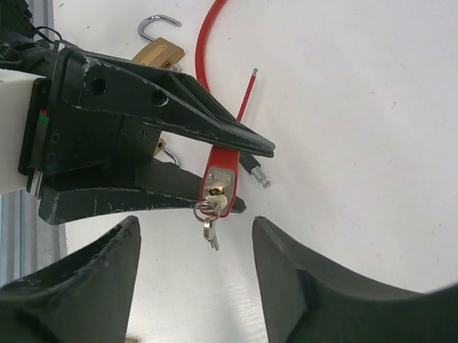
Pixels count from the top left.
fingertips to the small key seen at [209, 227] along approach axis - 0.6 inches
